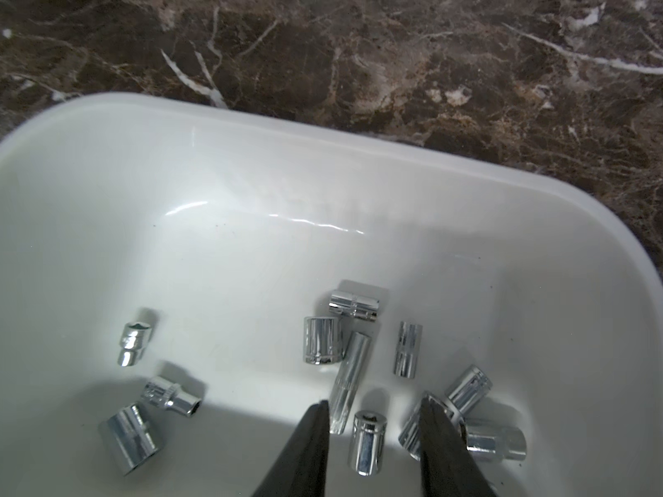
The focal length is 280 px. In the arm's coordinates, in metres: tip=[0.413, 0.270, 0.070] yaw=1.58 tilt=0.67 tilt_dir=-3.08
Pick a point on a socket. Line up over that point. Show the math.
Socket: pixel (368, 443)
Going straight down, the gripper lands at: (375, 381)
Error right in the image ≈ -0.003 m
Error up in the image ≈ -0.026 m
Image right, in the arm's axes = (cos(yaw), sin(yaw)) = (cos(1.58), sin(1.58)) = (-0.009, 1.000)
Image up, in the arm's axes = (-sin(yaw), cos(yaw)) = (-1.000, -0.009)
Move = error right × image right + error up × image up = -0.003 × (-0.009, 1.000) + (-0.026) × (-1.000, -0.009) = (0.026, -0.003) m
Target = tip + move = (0.413, 0.270) + (0.026, -0.003) = (0.439, 0.267) m
Length of the move = √(0.026² + (-0.003)²) = 0.026 m
Already lined up (within 0.02 m)? 0.026 ≥ 0.02, so no
